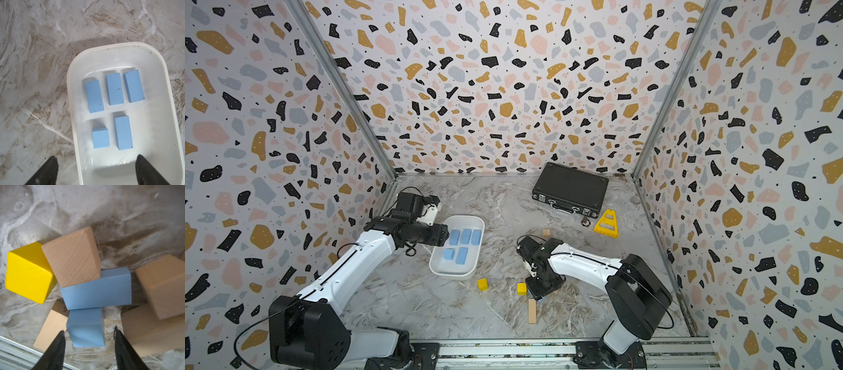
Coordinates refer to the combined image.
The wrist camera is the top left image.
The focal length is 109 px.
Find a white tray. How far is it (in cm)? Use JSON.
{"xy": [170, 115], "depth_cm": 17.7}
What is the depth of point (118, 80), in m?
0.22
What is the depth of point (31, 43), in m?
0.24
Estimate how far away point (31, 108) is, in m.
0.23
